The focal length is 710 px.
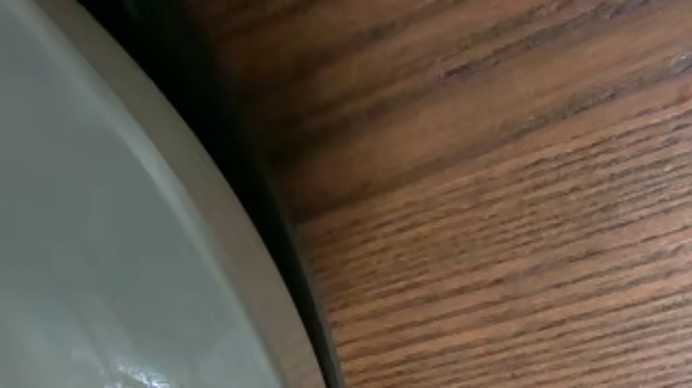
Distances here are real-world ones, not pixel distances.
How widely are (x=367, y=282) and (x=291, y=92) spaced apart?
0.032m

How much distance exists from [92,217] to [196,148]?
0.77 inches

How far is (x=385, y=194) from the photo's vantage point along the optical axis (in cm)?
10.6

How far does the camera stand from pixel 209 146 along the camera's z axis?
0.110m

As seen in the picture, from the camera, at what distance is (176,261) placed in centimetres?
10.6

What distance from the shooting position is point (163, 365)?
112mm

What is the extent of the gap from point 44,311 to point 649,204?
96 mm

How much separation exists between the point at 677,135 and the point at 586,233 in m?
0.018

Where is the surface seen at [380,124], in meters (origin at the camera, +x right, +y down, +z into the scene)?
(0.005, -0.010, 0.103)

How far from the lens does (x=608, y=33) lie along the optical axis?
0.093 meters

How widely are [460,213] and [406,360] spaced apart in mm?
27

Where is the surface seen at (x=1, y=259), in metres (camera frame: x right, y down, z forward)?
(-0.057, 0.011, 0.115)

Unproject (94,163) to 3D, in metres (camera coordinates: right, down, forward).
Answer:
(-0.037, -0.004, 0.105)

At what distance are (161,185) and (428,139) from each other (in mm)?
39

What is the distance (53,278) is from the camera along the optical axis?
0.113m

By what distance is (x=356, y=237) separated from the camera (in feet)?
0.358

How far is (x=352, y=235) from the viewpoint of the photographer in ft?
0.358

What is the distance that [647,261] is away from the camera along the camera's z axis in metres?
0.100
